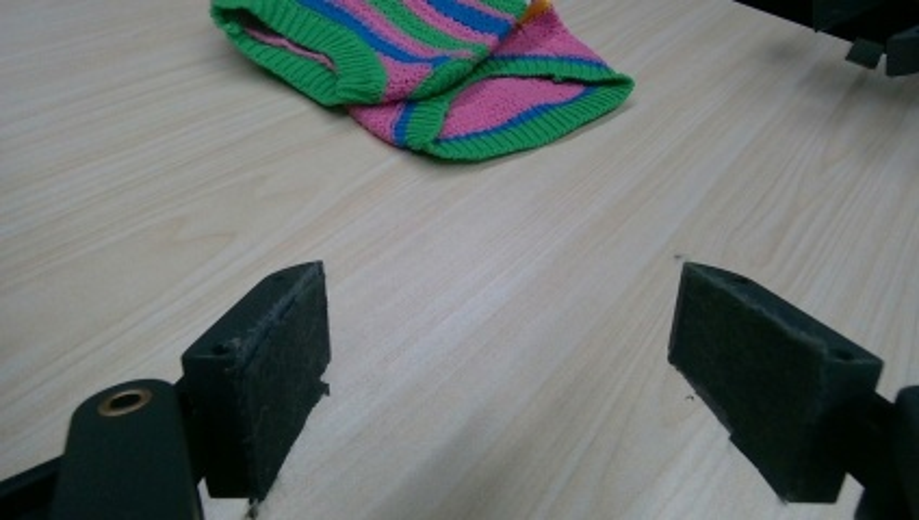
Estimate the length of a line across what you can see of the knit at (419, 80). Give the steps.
Actual size ≈ 19.9 cm
Edges: (285, 80), (629, 80)
Apparent size = 629 − 285 = 344 px
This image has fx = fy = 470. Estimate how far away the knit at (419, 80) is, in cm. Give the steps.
Depth = focal length × actual size / apparent size = 470 × 19.9 / 344 = 27.2 cm
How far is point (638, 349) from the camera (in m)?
0.173
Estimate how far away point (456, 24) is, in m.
0.280
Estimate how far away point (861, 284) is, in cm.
20.3
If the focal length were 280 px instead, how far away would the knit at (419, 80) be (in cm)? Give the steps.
Depth = focal length × actual size / apparent size = 280 × 19.9 / 344 = 16.2 cm
